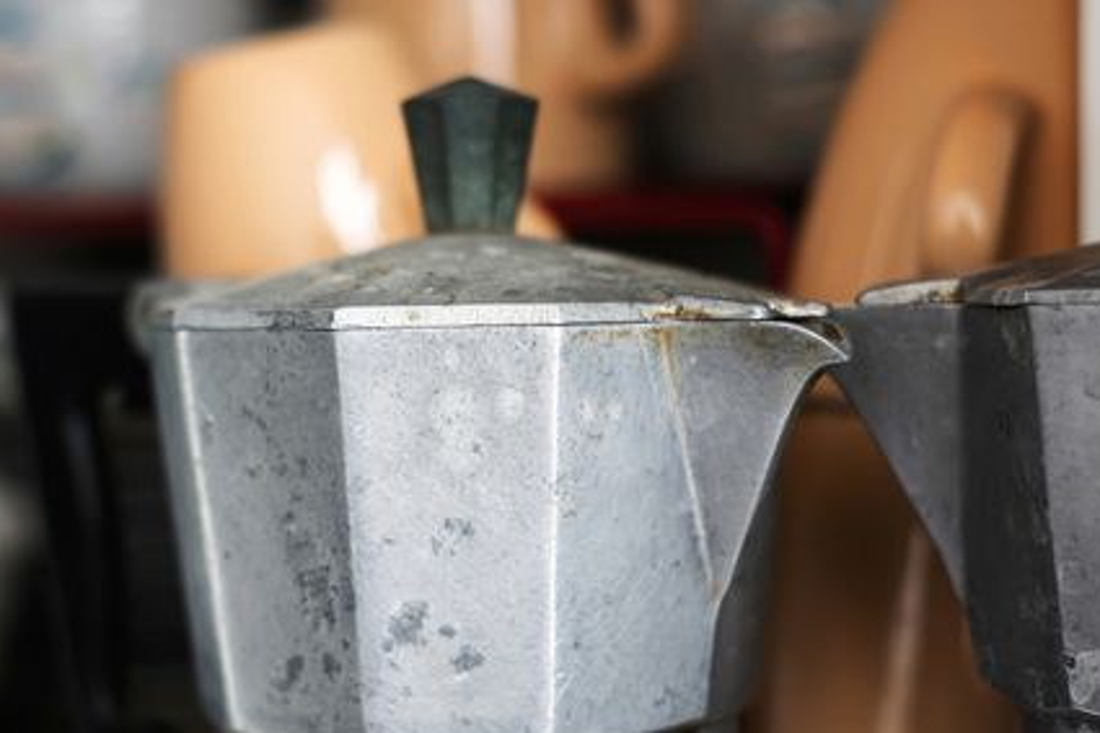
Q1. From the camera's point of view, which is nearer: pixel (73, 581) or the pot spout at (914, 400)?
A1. The pot spout at (914, 400).

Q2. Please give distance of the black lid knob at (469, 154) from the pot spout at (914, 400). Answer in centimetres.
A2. 8.1 centimeters.

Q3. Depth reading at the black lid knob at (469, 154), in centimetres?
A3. 61.4 centimeters.

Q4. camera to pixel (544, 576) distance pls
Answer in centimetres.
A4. 57.2 centimeters.

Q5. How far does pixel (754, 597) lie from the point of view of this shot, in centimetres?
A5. 60.0 centimeters.

